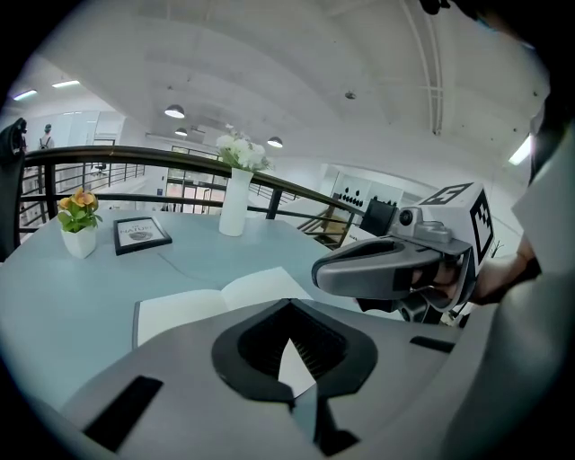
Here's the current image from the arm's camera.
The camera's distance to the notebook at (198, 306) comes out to 0.2 m.
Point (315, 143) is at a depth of 3.9 m.
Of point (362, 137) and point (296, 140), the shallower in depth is point (362, 137).
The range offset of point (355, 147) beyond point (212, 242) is 2.7 m.
